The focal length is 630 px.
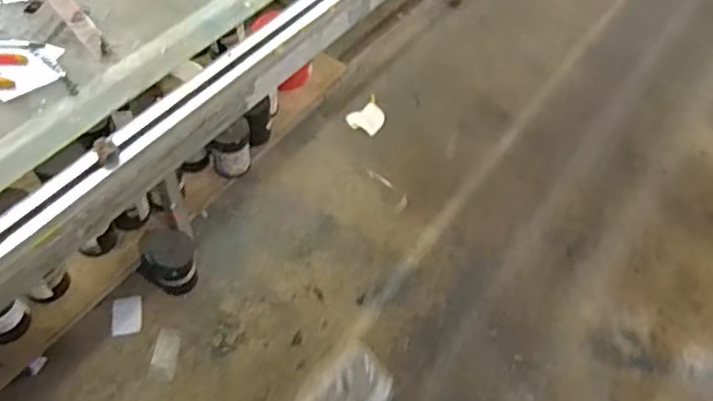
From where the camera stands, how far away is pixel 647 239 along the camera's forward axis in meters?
1.73

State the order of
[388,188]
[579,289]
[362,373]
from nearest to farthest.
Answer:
1. [362,373]
2. [579,289]
3. [388,188]

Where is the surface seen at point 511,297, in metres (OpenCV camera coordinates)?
(0.409, 0.256, 1.658)

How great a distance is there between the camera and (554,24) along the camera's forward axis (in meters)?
2.19

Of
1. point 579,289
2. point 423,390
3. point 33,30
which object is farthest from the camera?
point 579,289

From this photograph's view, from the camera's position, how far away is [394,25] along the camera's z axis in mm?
2136

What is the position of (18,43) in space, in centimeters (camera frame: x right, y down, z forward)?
(-57.7, -26.9, 105.7)

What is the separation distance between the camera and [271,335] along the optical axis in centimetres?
155.0

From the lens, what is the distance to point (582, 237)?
5.732 feet

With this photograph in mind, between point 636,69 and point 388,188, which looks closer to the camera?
point 388,188

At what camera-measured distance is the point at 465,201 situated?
1.81 m

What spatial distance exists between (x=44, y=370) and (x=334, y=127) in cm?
102.0

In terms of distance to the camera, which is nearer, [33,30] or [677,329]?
[33,30]

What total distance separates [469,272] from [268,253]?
542mm

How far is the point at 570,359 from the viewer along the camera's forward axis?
5.060 feet

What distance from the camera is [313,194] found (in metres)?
1.81

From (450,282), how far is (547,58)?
0.91m

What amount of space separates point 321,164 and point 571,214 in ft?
2.41

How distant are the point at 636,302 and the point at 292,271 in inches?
35.69

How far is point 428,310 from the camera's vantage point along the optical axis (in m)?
1.61

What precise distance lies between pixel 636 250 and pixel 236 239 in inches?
42.76

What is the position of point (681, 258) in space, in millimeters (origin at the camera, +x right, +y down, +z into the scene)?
(880, 157, 1705)

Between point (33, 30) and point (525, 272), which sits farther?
point (525, 272)
